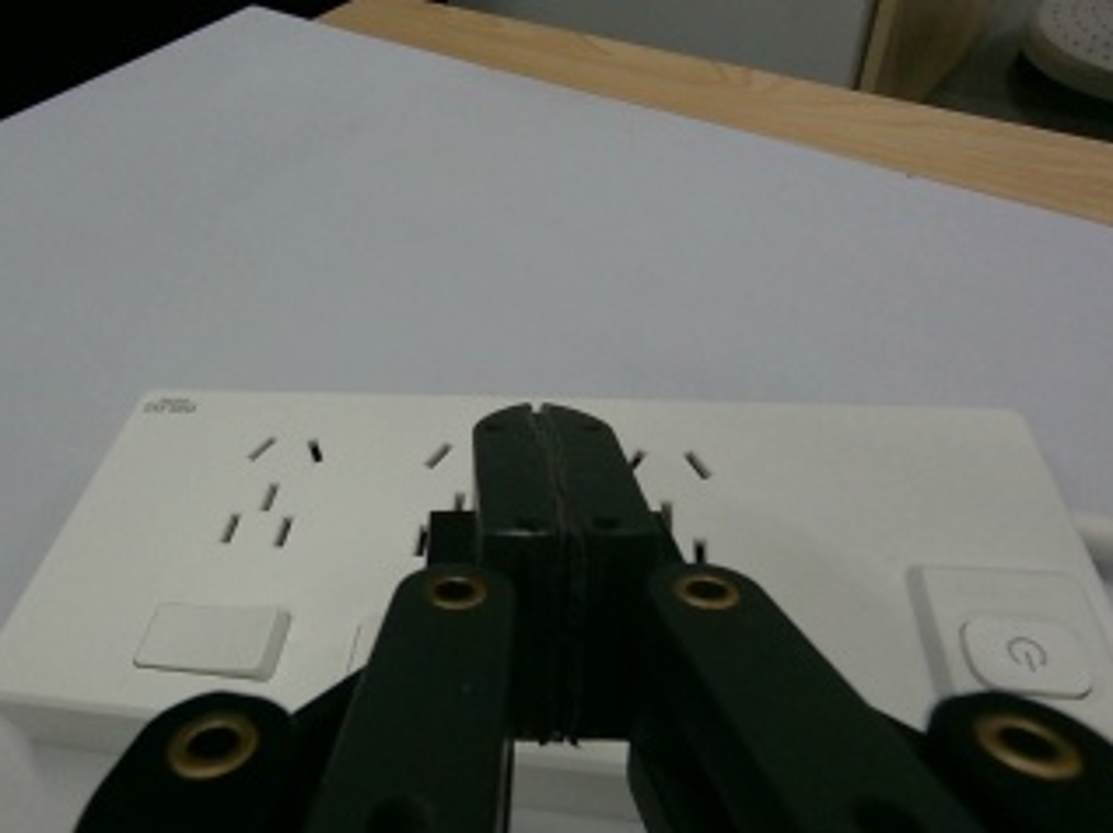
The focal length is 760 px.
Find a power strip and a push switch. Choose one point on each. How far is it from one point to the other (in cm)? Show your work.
Power strip: pixel (239, 551), depth ≈ 16.4 cm
Push switch: pixel (201, 638), depth ≈ 15.0 cm
Offset across the image ≈ 1.5 cm
Depth offset = 16.4 - 15.0 = 1.4 cm
Distance = sqrt(offset across the image^2 + depth offset^2) = sqrt(1.5^2 + 1.4^2) = 2.1 cm
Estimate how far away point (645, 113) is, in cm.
32.5
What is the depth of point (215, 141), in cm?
35.7
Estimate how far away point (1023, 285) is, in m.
0.22
